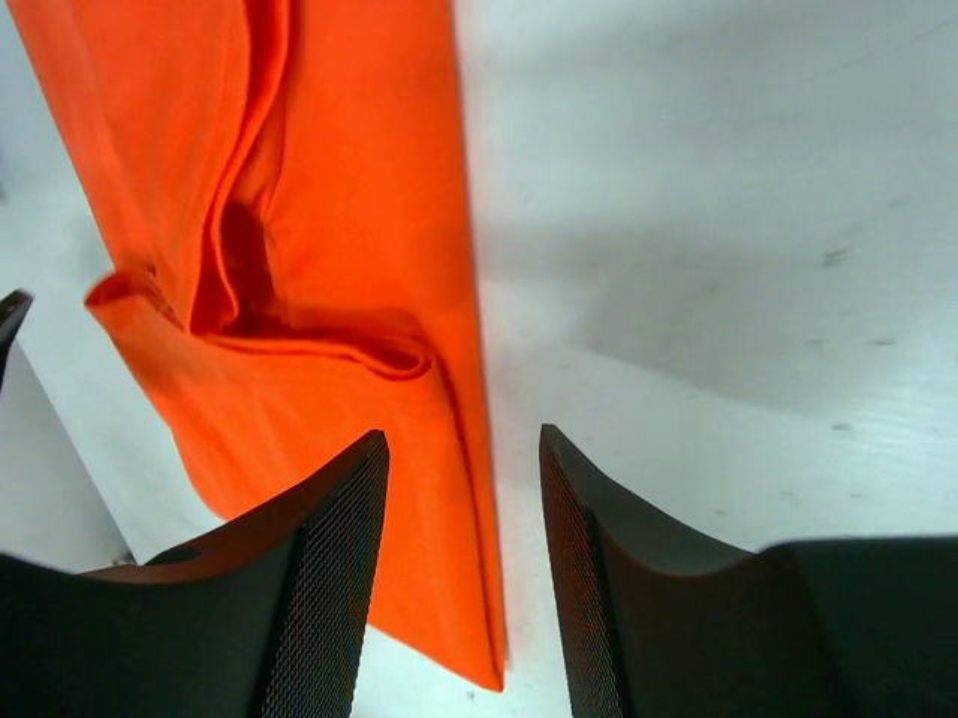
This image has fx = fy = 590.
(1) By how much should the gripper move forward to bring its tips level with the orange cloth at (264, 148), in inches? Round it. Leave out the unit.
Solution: 4
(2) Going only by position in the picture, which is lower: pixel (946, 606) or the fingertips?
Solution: pixel (946, 606)
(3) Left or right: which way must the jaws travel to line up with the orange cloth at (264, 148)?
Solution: left
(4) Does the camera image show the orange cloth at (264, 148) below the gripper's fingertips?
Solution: no
